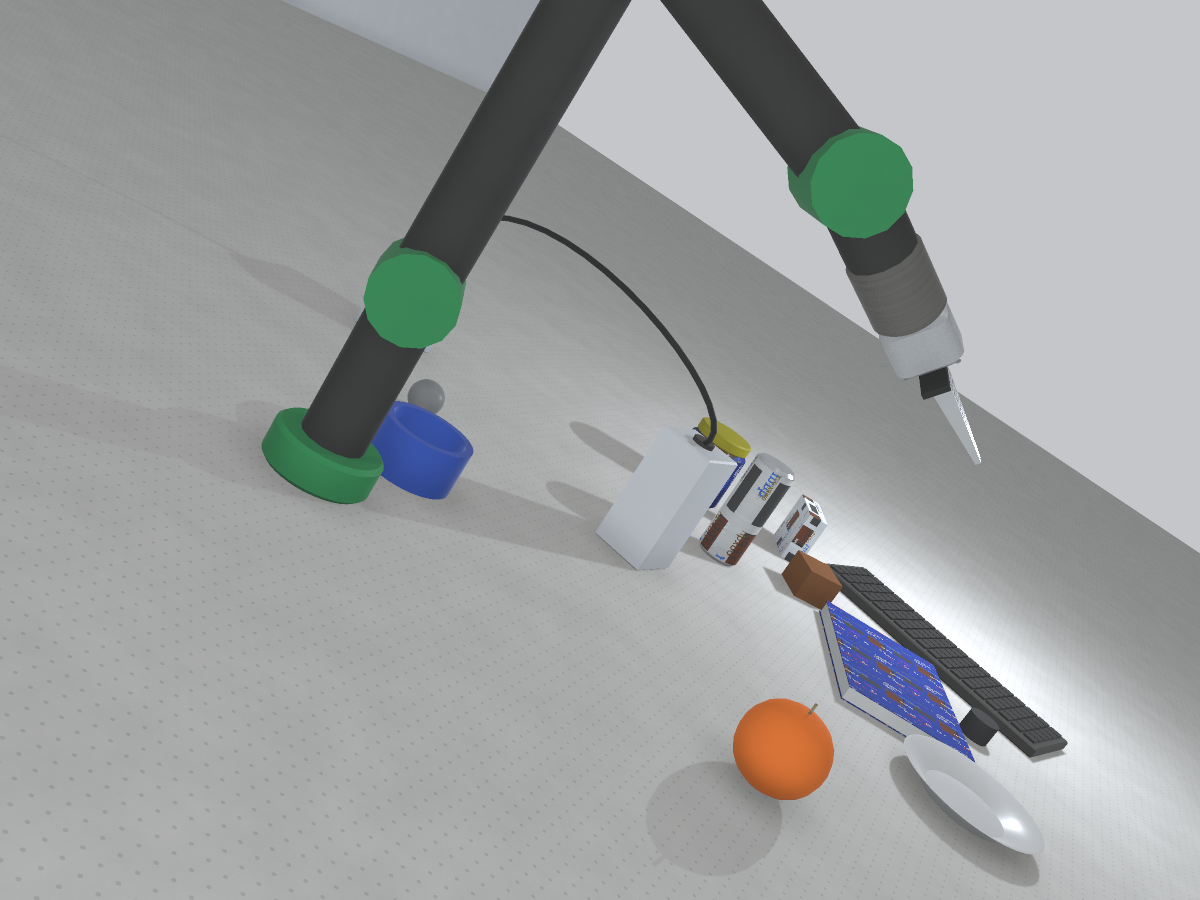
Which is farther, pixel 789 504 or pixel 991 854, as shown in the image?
pixel 789 504

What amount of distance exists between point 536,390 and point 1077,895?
34.84 inches

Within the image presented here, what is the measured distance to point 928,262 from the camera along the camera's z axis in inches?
37.25

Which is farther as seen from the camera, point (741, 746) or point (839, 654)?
point (839, 654)

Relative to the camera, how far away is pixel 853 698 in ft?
4.161

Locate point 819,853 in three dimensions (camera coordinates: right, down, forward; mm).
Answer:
(170, 313, 945)

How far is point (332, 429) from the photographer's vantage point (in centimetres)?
99.4

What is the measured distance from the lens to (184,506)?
868 mm

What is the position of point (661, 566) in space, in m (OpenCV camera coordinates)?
(0.066, 0.124, 1.299)

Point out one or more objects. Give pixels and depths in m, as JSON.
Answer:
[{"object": "can", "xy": [746, 509], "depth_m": 1.411}, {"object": "ball", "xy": [427, 395], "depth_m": 1.281}]

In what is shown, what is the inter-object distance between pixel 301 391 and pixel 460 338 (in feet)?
1.646

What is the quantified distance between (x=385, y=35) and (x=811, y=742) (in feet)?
13.850

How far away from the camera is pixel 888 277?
93.3 cm

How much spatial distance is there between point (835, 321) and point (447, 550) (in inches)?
171.00

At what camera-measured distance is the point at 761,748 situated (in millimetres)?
948

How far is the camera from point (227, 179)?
170.5cm

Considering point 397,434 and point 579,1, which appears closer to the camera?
point 579,1

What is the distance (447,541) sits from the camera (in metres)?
1.064
